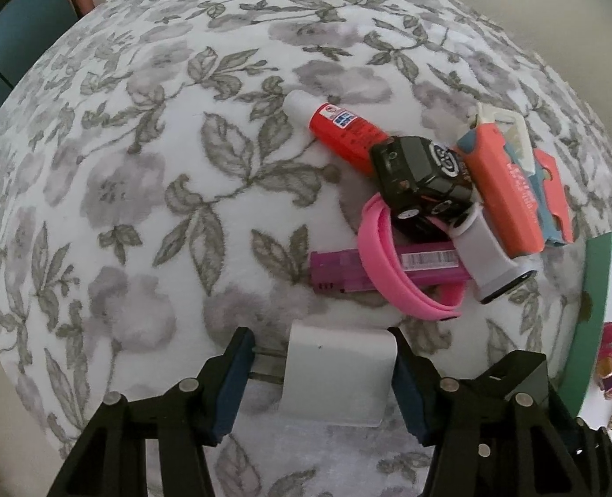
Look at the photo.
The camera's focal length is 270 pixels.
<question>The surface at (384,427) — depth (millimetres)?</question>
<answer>112 millimetres</answer>
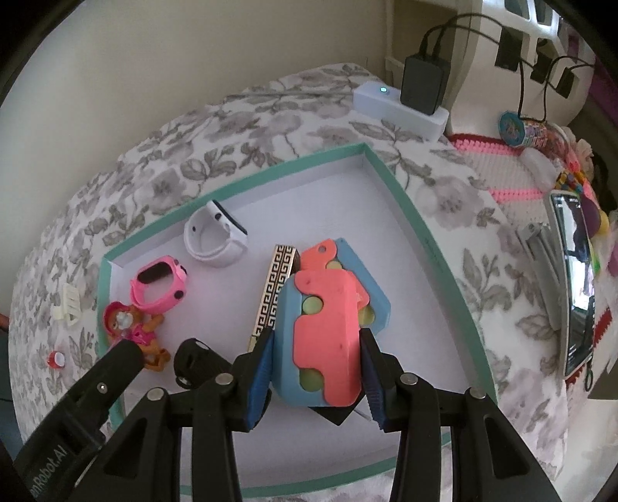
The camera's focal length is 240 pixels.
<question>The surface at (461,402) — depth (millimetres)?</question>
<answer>64 millimetres</answer>
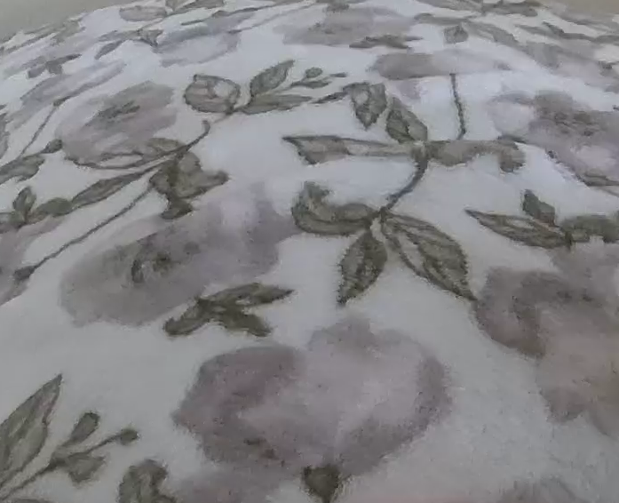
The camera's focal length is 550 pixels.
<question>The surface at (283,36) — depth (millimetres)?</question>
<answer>301 millimetres</answer>
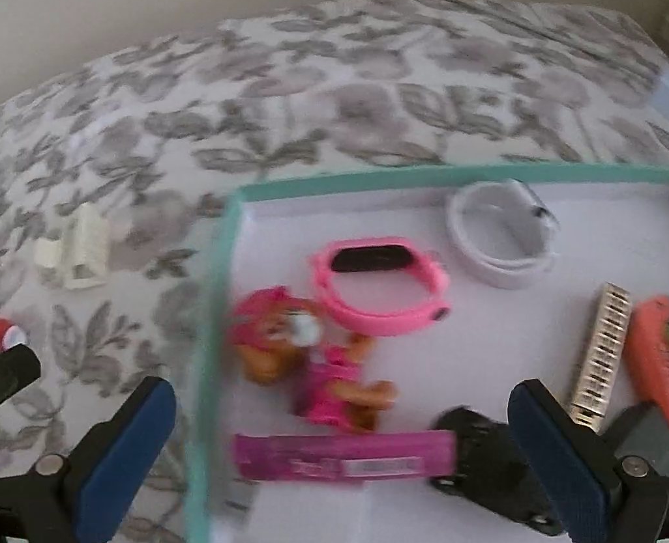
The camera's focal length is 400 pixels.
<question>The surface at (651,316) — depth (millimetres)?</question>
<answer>149 millimetres</answer>
